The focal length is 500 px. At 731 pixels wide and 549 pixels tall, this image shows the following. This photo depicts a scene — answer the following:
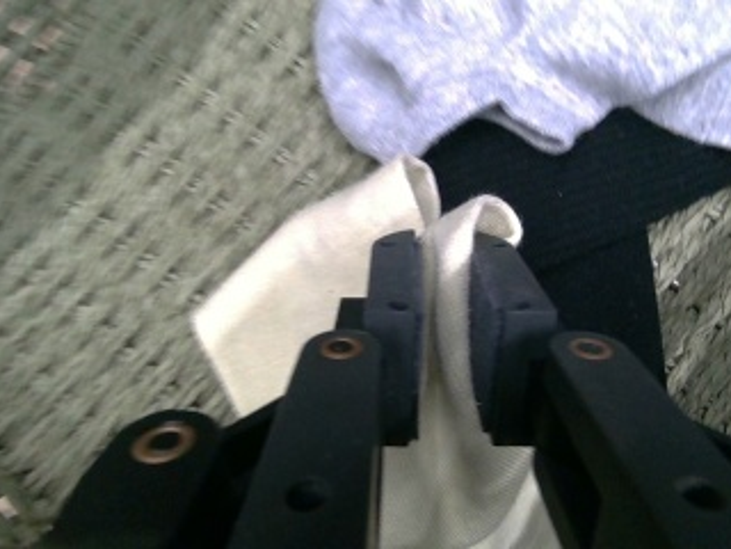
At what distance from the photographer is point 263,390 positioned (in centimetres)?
13.8

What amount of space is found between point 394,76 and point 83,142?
106 millimetres

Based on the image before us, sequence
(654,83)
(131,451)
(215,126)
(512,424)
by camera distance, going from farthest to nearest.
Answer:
(215,126) → (654,83) → (512,424) → (131,451)

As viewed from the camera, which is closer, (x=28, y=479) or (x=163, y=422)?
(x=163, y=422)

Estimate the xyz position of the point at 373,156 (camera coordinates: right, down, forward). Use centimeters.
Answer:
(0.3, -3.8, 15.9)

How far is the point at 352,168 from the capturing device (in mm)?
160

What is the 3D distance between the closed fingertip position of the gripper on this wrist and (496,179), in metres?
0.04

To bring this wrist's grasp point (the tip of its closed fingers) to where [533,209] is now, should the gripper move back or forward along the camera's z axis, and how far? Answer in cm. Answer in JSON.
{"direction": "forward", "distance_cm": 2.7}

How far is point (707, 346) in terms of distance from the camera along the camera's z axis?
14.5cm

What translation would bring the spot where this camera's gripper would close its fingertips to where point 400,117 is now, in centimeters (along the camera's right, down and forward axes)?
(-0.9, -4.7, 3.0)

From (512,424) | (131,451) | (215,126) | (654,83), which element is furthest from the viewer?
(215,126)

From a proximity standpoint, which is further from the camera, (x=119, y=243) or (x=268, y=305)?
(x=119, y=243)

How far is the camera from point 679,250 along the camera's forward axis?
0.15 m

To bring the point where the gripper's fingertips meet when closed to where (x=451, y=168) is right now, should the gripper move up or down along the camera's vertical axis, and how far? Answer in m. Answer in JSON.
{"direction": "up", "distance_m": 0.032}

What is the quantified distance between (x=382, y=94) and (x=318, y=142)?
0.094 feet

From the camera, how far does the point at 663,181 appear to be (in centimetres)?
13.7

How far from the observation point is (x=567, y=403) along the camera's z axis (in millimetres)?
66

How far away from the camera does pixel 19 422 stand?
0.17m

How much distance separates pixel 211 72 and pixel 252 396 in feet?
0.35

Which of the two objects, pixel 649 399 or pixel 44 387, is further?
pixel 44 387

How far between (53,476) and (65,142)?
10.9 centimetres

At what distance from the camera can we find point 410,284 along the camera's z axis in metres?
0.09

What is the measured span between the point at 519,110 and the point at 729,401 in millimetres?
111

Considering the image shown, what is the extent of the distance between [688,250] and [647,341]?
1.40 inches

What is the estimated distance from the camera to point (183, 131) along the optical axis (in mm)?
167

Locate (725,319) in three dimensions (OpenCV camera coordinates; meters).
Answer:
(0.112, 0.014, 0.145)

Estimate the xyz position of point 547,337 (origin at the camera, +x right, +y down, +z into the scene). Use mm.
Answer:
(31, 11, 81)
